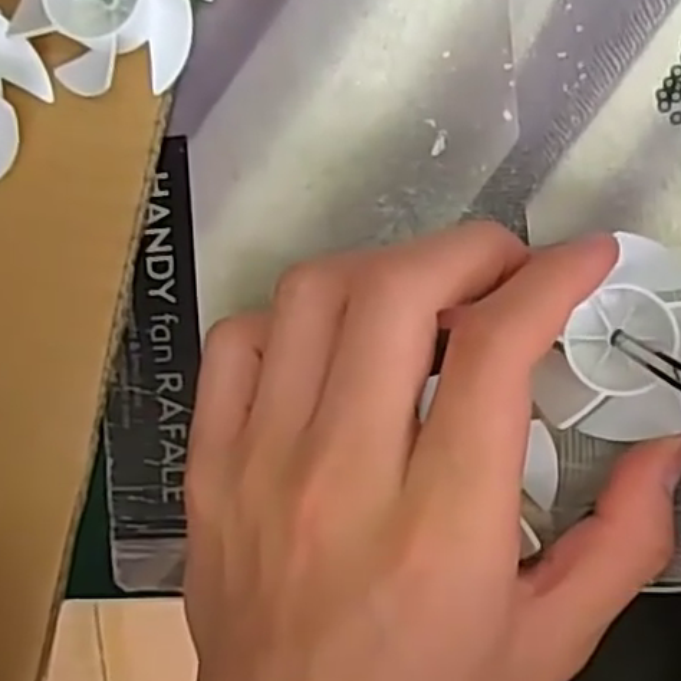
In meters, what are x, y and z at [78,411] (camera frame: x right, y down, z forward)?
(-0.066, 0.017, 0.238)

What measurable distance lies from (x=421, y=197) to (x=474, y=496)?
82 millimetres

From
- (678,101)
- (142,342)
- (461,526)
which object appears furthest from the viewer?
(142,342)

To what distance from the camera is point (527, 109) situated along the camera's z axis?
0.221m

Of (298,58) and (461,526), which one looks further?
(298,58)

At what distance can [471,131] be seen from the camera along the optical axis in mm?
224

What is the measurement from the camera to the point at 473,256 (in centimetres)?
19.0

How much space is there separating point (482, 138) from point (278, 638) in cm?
12.3

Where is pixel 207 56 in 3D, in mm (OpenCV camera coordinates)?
(-34, -72, 233)

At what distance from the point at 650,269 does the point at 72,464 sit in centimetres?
15.0

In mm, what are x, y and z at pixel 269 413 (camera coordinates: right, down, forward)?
(-15, 15, 200)

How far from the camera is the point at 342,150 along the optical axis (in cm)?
22.9

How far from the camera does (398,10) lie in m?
0.226

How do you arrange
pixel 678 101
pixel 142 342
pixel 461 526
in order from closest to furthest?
1. pixel 461 526
2. pixel 678 101
3. pixel 142 342

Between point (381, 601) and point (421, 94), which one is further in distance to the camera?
point (421, 94)

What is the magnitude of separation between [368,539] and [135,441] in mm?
86

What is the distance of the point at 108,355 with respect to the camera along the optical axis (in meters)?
0.238

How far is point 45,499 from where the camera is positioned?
0.791 ft

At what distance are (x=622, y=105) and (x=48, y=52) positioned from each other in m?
0.142

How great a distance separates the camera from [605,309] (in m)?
0.217

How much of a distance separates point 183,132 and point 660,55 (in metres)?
0.120

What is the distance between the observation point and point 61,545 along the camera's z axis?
0.243m

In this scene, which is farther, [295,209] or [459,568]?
[295,209]
